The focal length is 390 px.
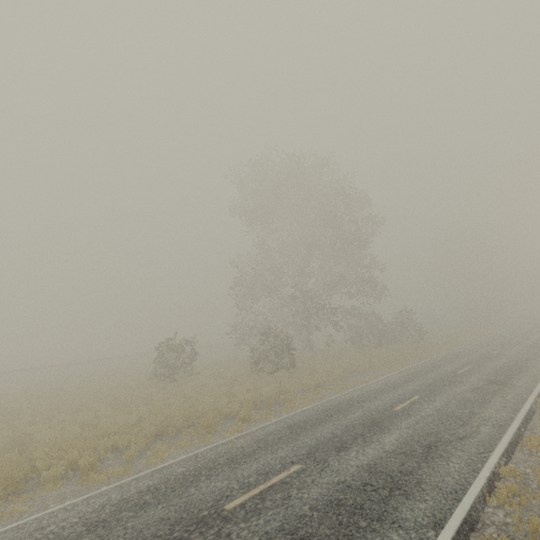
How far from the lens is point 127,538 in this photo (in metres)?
6.82

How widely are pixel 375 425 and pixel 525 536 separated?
5.72 metres

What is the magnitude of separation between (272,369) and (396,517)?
21015 millimetres

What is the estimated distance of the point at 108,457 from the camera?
40.5ft

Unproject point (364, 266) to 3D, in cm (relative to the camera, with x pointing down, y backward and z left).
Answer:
(-27, -3358, -838)

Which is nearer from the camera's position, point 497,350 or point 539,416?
point 539,416

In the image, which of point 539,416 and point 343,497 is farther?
point 539,416

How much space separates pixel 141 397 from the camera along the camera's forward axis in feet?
66.9

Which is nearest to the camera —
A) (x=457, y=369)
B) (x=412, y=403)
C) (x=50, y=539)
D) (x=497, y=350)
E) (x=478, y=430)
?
(x=50, y=539)

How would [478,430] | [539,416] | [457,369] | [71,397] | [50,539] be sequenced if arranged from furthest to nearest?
[71,397], [457,369], [539,416], [478,430], [50,539]

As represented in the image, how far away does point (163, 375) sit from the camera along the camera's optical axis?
1056 inches

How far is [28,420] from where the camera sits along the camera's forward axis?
1834cm

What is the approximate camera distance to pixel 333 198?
1238 inches

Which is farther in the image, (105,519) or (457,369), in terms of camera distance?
(457,369)

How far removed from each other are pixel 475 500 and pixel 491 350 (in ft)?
70.9

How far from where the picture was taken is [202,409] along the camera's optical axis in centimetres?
1660

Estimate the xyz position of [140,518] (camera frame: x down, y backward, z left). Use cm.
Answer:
(452, -748, 231)

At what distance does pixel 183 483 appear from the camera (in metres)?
8.96

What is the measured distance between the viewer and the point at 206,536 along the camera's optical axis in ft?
21.3

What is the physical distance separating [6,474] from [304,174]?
1141 inches

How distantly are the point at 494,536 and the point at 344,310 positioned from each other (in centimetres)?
2765
